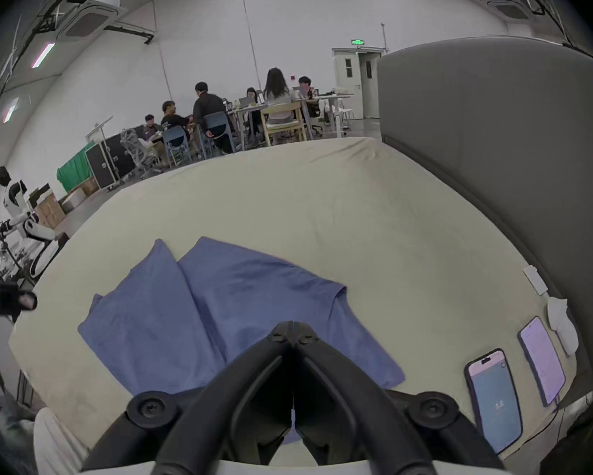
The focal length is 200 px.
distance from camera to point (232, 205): 63.6cm
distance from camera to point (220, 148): 345.6cm
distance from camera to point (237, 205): 63.1cm
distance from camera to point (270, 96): 222.1cm
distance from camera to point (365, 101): 524.4cm
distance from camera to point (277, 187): 68.8cm
